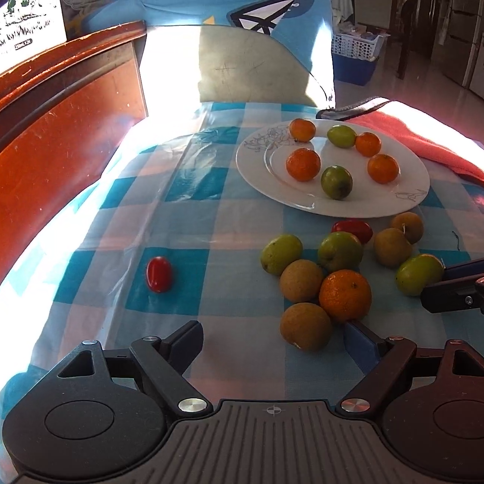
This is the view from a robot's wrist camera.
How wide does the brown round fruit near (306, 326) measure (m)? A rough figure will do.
0.03 m.
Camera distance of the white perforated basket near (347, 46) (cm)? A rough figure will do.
129 cm.
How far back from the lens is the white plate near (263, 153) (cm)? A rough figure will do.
28 cm.
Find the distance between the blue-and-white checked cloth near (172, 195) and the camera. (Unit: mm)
251 mm.
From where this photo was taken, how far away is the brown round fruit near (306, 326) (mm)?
148 mm.
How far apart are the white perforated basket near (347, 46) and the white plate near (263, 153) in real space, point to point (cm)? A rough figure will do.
161 cm.
